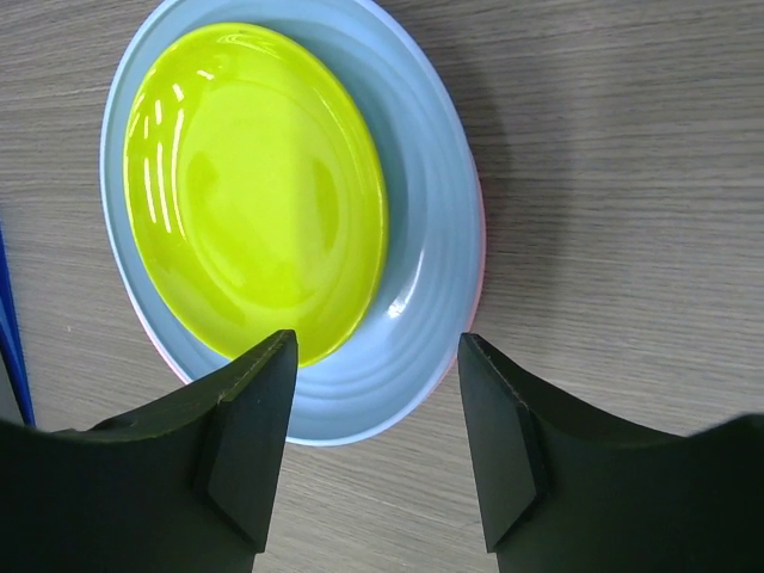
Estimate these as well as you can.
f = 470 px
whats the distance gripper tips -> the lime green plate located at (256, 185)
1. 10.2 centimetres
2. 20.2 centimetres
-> 1. 10.2 centimetres
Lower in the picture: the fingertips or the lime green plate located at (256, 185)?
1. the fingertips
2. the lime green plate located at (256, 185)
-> 1. the fingertips
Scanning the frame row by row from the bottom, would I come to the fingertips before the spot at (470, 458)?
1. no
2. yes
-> 1. no
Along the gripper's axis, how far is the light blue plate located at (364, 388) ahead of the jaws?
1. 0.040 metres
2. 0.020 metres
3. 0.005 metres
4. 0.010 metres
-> 2. 0.020 metres
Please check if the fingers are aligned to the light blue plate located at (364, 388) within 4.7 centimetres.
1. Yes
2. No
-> 2. No
